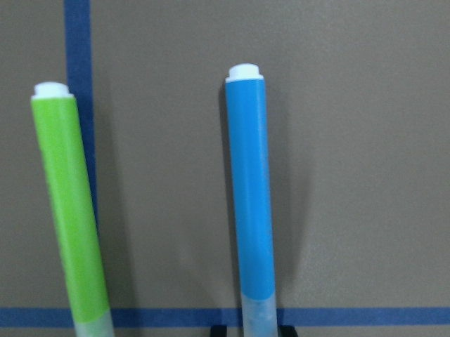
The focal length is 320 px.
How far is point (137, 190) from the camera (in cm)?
14.3
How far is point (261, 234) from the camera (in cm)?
13.4
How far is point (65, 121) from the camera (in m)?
0.123
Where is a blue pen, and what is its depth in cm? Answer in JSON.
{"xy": [249, 196], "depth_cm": 13.2}
